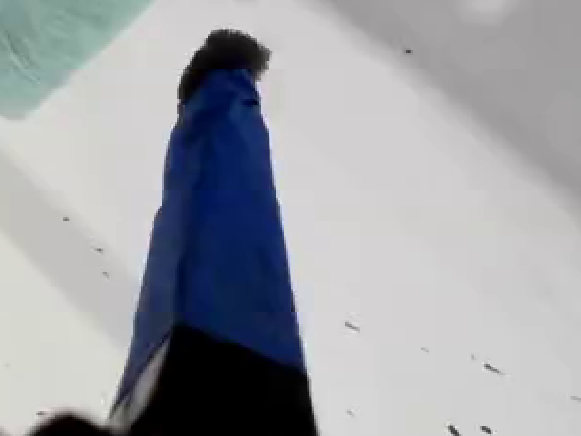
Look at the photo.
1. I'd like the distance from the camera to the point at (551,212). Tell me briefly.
Somewhere near 21.2 cm.
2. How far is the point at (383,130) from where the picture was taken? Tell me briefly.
Around 21.5 cm.
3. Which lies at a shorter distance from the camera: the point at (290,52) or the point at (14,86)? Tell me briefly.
The point at (290,52), I think.
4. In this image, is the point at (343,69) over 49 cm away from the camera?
nope
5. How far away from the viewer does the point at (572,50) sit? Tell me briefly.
About 18.8 cm.
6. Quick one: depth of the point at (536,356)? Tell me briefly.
I'd say 23.7 cm.
